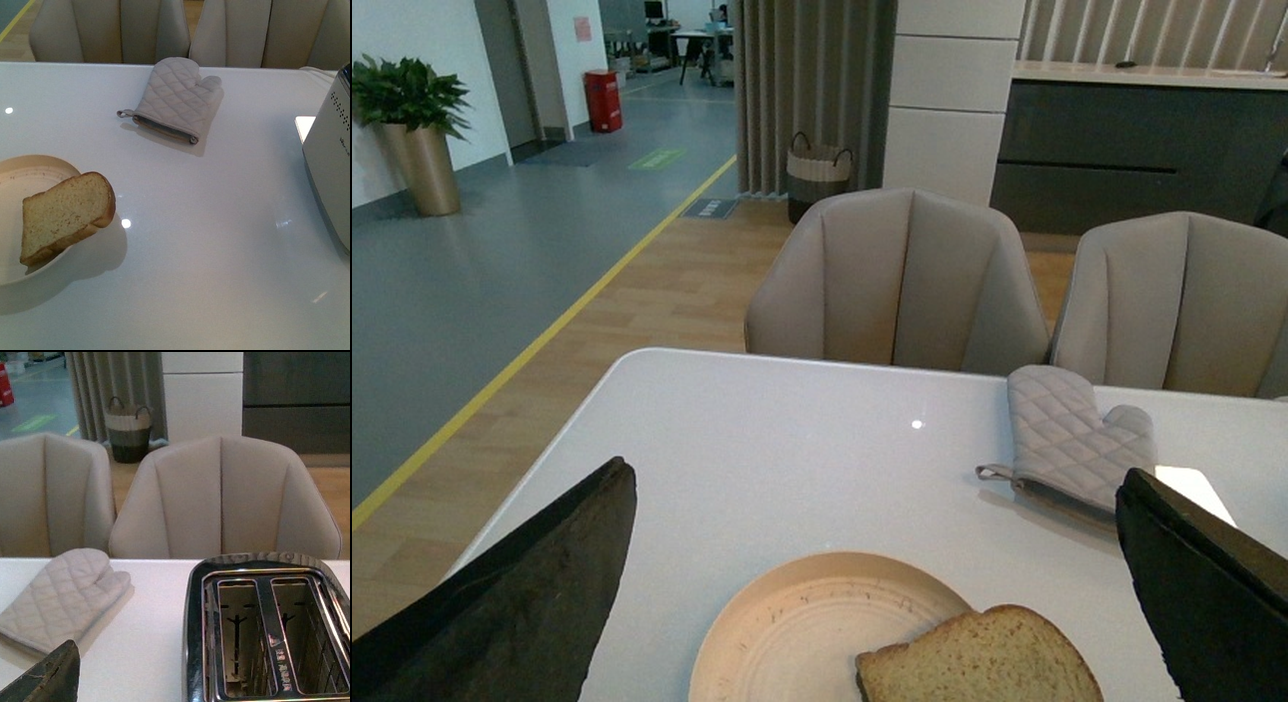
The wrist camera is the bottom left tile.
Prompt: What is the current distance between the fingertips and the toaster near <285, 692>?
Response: 20.2 cm

